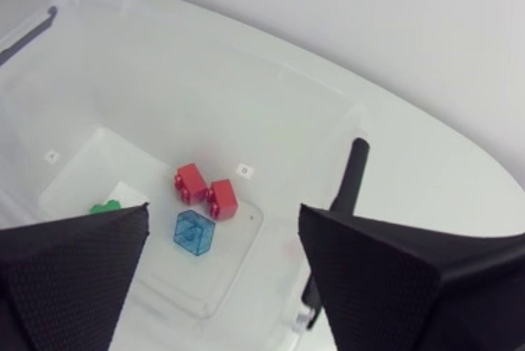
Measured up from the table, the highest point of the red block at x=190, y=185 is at 3.5 centimetres.
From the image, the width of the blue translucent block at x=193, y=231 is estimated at 3.6 centimetres.
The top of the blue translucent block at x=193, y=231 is 4.1 centimetres above the table.
